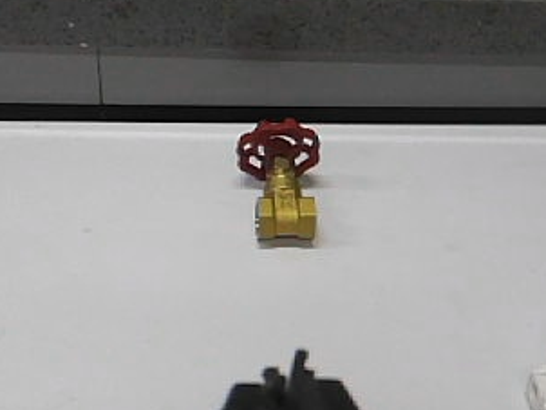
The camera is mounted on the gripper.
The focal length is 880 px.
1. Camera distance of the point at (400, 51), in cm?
59.6 cm
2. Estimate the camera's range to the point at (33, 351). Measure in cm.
44.3 cm
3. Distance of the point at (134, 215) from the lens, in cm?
53.5 cm
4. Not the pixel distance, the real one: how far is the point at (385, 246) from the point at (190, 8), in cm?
19.5 cm
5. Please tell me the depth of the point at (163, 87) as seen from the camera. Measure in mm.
612 mm
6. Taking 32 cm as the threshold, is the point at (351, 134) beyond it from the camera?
Yes
